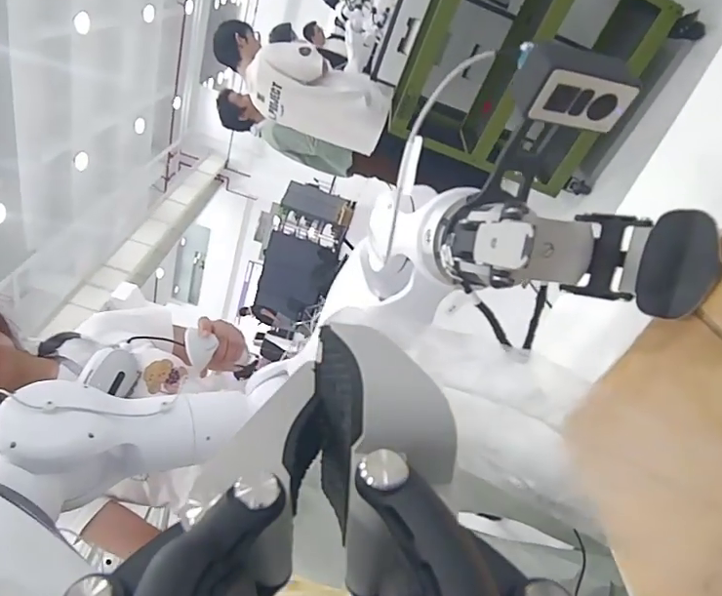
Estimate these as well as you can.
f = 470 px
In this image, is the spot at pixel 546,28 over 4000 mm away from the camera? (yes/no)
No

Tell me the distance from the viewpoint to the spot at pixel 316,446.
Somewhere near 108 mm.

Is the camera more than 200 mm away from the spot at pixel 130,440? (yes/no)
Yes

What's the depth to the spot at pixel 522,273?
It's 291 mm away.

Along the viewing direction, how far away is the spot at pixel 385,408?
Estimated at 97 mm.

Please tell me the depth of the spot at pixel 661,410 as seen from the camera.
That's 253 mm.

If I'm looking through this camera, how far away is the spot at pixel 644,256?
The spot at pixel 644,256 sits about 275 mm away.

